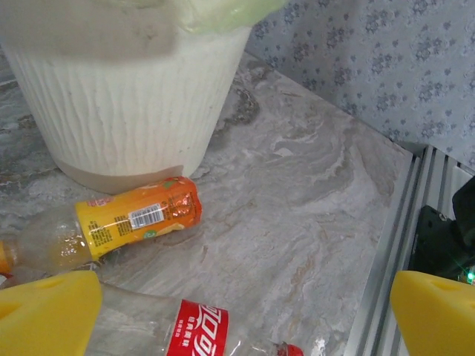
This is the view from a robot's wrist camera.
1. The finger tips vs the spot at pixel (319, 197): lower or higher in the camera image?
lower
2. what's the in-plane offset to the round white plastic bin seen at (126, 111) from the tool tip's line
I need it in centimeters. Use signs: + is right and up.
[-10.2, 1.6]
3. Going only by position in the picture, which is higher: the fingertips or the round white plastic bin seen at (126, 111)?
the round white plastic bin seen at (126, 111)
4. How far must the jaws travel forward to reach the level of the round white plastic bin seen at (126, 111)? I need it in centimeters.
18.1
